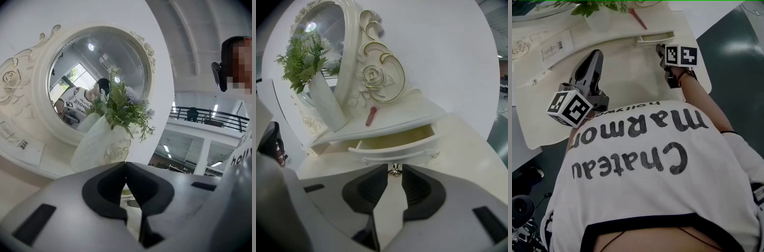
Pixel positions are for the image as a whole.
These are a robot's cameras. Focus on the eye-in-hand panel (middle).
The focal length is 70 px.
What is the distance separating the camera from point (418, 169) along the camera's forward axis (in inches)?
3.01

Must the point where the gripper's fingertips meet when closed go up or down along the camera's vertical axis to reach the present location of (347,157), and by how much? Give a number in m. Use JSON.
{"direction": "down", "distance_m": 0.064}

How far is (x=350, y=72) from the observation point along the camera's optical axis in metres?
0.190

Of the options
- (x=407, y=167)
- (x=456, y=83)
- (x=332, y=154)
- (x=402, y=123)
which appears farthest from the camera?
(x=332, y=154)

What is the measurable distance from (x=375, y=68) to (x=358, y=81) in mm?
67

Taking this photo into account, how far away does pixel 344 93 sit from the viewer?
0.229 meters

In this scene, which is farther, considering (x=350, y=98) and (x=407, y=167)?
(x=350, y=98)

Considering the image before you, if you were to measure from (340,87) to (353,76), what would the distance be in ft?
0.187

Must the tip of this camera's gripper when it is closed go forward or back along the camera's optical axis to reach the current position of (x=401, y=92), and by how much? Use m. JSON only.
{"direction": "forward", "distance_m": 0.088}

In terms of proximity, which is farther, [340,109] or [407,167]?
[340,109]

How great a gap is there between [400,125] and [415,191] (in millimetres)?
90

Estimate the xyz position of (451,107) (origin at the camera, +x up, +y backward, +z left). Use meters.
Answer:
(0.072, -0.203, -0.258)

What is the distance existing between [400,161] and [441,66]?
0.290 meters

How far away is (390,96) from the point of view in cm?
20.8

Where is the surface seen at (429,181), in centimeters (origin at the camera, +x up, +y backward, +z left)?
(-5.2, -5.0, -4.2)

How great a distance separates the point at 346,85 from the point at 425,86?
0.253m

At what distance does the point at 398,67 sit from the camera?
161 millimetres

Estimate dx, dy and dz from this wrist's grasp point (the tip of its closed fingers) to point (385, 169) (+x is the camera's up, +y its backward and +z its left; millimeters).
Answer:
(-7, 11, 7)

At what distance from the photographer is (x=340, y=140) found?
0.177 meters

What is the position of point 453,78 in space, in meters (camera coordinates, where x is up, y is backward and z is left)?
(0.161, -0.152, -0.228)

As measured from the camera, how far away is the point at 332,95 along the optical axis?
0.206 m

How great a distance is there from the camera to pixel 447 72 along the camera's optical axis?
5.92 inches

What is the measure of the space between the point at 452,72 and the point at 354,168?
1.444 ft

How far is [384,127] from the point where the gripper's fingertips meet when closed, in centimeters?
5.4

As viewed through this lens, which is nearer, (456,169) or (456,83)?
(456,169)

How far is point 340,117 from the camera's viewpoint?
0.753ft

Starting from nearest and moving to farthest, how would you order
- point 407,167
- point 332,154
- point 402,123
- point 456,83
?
point 407,167 → point 402,123 → point 456,83 → point 332,154
